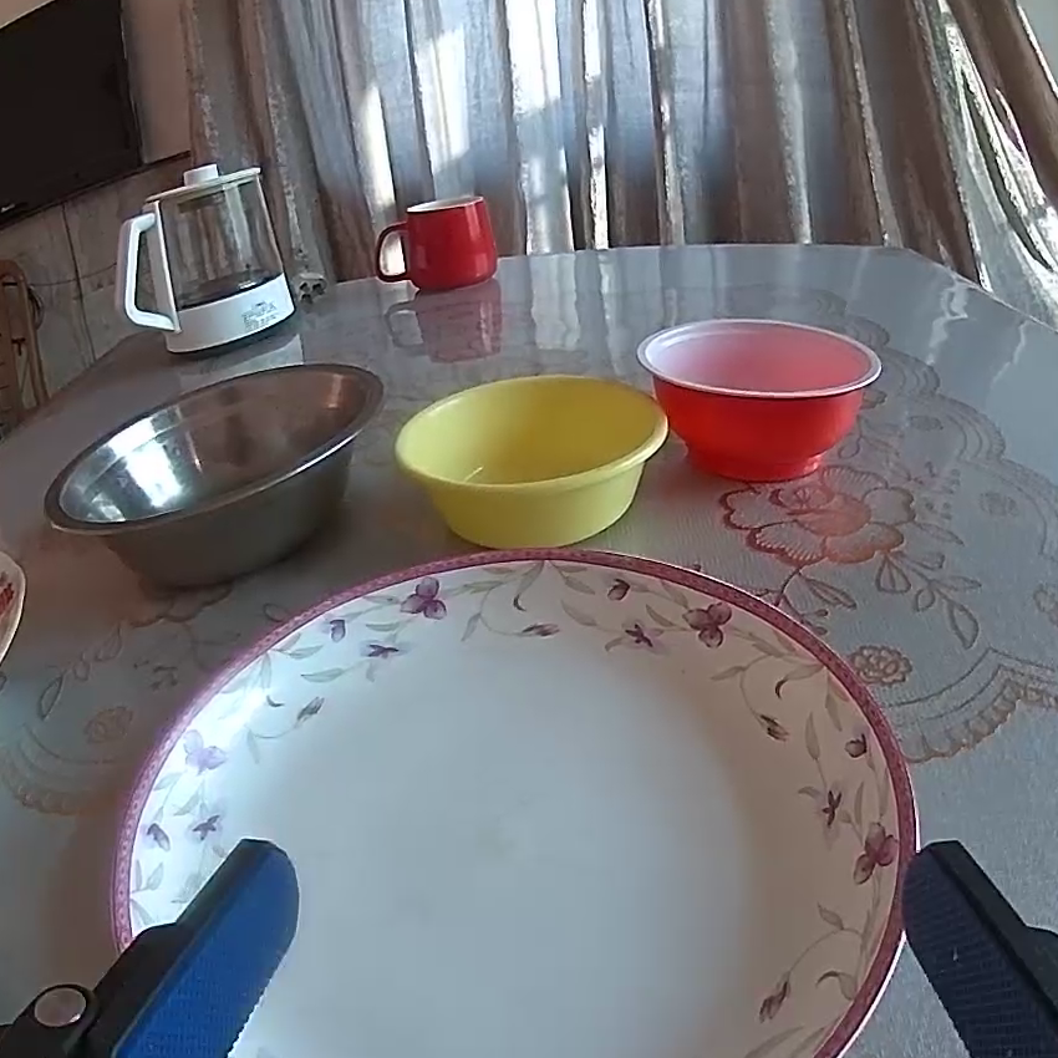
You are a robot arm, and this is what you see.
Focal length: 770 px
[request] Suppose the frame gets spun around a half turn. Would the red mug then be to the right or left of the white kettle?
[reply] left
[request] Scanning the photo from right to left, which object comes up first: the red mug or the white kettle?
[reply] the red mug
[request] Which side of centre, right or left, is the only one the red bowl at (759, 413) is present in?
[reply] right
